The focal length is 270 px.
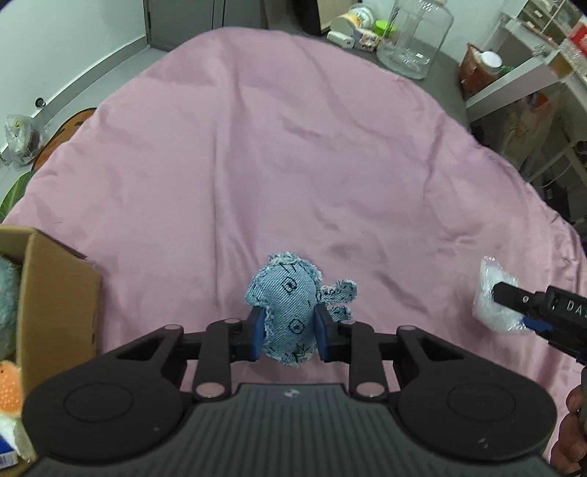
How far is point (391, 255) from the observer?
0.227m

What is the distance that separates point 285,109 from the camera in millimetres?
264

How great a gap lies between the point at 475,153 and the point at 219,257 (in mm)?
357

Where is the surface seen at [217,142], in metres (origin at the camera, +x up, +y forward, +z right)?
(0.096, 0.236, -0.068)

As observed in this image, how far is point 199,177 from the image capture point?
0.223 meters

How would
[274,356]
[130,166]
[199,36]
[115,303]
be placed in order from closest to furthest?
[274,356] < [115,303] < [130,166] < [199,36]

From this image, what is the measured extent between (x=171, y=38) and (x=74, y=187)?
4.005ft

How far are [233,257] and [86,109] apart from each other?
112.2cm

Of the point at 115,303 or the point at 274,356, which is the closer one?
the point at 274,356

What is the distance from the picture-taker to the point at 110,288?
179 millimetres

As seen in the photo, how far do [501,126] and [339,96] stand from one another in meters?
0.593

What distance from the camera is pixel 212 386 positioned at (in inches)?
2.40

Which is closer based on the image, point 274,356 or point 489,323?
point 274,356

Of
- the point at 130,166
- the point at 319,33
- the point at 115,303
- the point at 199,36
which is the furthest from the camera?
the point at 319,33

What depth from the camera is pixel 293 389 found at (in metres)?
0.060

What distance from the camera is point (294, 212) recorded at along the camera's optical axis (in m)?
0.226

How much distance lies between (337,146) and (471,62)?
50.3cm

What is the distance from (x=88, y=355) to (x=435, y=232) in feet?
1.041

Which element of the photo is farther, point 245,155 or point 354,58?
point 354,58

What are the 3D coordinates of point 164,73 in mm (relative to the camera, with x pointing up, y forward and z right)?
(215, 266, -157)

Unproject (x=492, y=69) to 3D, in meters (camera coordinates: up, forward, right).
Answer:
(0.352, 0.346, 0.404)

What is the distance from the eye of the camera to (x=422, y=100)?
314 mm

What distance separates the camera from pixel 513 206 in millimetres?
280
